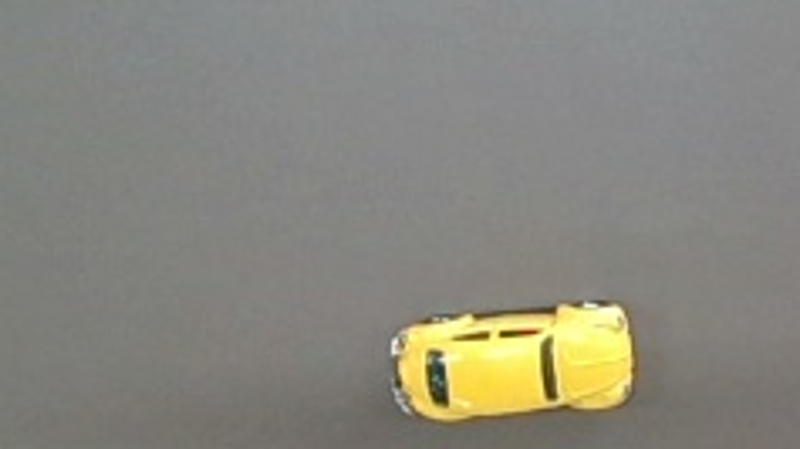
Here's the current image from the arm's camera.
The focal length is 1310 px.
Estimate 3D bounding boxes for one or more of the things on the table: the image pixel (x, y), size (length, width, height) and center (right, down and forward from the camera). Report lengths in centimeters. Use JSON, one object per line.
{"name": "yellow toy car", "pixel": [562, 356], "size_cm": [10.8, 4.4, 3.3], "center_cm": [5.0, 6.1, 59.0]}

